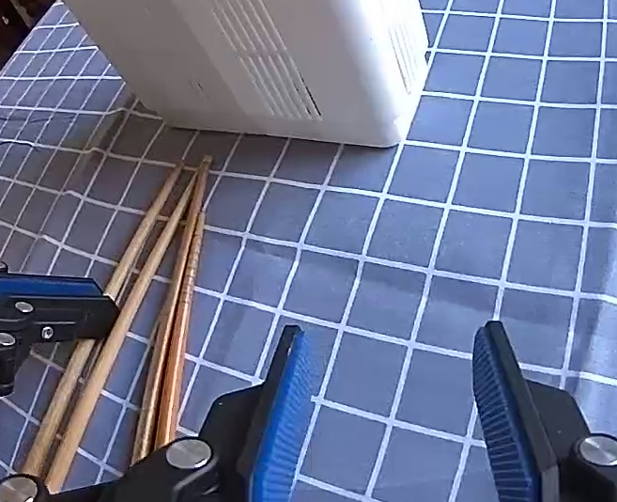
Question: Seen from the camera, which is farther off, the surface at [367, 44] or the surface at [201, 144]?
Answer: surface at [201, 144]

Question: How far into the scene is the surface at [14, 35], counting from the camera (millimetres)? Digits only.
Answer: 1423

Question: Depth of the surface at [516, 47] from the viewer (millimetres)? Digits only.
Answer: 238

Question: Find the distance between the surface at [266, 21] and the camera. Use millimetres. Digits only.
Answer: 182

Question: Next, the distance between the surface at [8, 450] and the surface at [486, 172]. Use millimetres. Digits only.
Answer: 244

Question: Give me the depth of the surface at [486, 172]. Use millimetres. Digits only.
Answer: 214

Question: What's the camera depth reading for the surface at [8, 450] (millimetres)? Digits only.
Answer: 232

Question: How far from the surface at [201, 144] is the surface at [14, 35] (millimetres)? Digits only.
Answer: 1503

